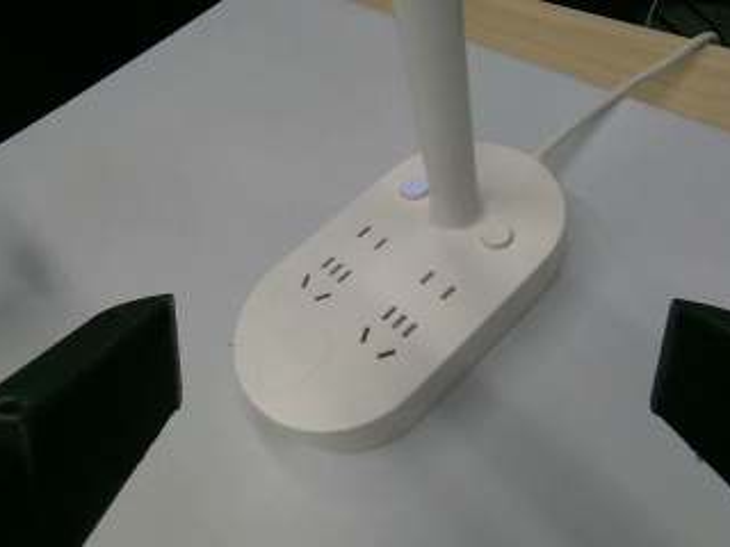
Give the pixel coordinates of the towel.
towel not found
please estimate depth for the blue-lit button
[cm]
25
